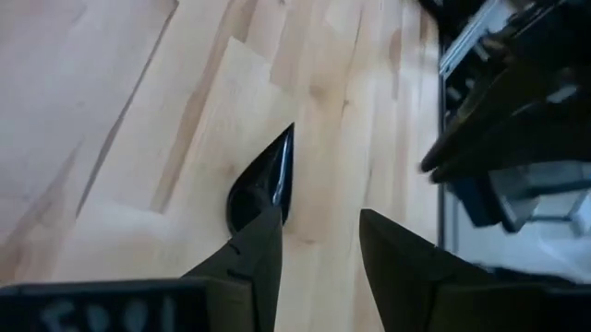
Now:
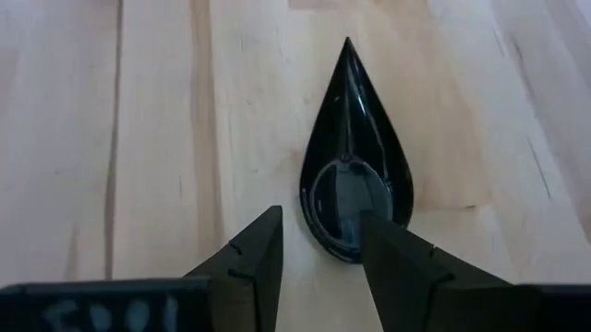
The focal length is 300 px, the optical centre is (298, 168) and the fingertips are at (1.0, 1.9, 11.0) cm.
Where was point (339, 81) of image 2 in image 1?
[276, 145]
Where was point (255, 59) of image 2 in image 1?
[235, 102]
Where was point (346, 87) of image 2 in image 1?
[278, 150]
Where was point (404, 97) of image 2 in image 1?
[304, 171]
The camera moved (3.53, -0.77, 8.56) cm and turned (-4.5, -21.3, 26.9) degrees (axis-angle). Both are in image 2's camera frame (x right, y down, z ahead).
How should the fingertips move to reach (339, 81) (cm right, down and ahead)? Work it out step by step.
In image 1: (276, 145)
Lens distortion: small
With the camera's turn undone = (276, 145) rotated by (4.5, 21.3, -26.9) degrees = (372, 107)
Shift in x = 372 - 339 = 33 px
Pixels from centre = 372 - 298 = 74 px
Depth = (focal length * move right - pixels from centre * move ahead) / shift = (300 * 3.53 - 74 * 8.56) / 33 = (1059 - 633.44) / 33 = 425.56 / 33 = 12.9 cm
Right of the camera = (x - centre x) * depth / focal length = (339 - 298) * 12.9 / 300 = 1.8 cm
Down from the camera = (y - centre y) * depth / focal length = (81 - 168) * 12.9 / 300 = -3.7 cm
Offset = (right, down, depth) - fingertips = (1.8, -3.7, 12.9) - (1.0, 1.9, 11.0) = (0.8, -5.6, 1.9) cm
Between the fingers? no
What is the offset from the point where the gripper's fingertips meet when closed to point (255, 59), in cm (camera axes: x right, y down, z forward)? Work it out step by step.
In image 1: (235, 102)
Lens distortion: small
With the camera's turn undone = (235, 102) rotated by (4.5, 21.3, -26.9) degrees = (315, 89)
Shift in x = 315 - 255 = 60 px
Pixels from centre = 315 - 298 = 17 px
Depth = (focal length * move right - pixels from centre * move ahead) / shift = (300 * 3.53 - 17 * 8.56) / 60 = (1059 - 145.52) / 60 = 913.48 / 60 = 15.2 cm
Right of the camera = (x - centre x) * depth / focal length = (255 - 298) * 15.2 / 300 = -2.2 cm
Down from the camera = (y - centre y) * depth / focal length = (59 - 168) * 15.2 / 300 = -5.5 cm
Offset = (right, down, depth) - fingertips = (-2.2, -5.5, 15.2) - (1.0, 1.9, 11.0) = (-3.2, -7.4, 4.2) cm
Between the fingers? no
